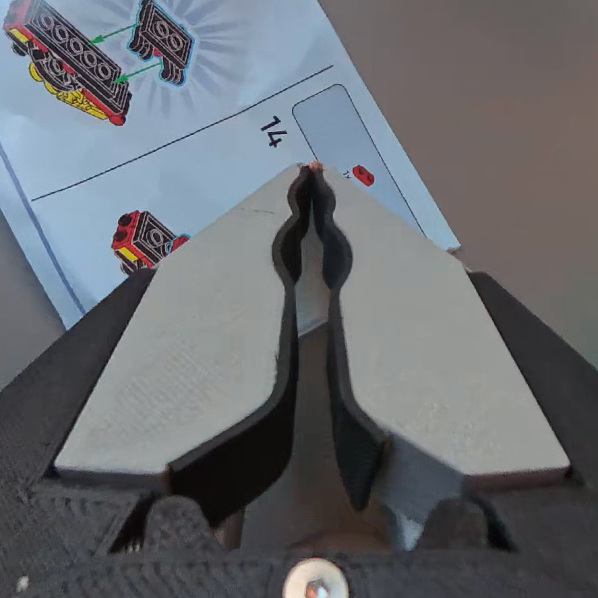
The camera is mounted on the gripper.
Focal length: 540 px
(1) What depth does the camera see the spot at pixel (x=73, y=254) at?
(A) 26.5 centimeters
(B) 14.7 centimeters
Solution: B
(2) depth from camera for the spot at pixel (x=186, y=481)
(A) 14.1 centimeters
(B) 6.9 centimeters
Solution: B
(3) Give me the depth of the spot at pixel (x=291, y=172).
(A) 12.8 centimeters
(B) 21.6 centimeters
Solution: A
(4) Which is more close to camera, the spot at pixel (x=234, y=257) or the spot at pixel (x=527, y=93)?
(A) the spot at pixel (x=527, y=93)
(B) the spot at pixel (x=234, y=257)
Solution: B
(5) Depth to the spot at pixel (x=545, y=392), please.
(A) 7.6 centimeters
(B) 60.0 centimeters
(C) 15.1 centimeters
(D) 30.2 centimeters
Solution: A
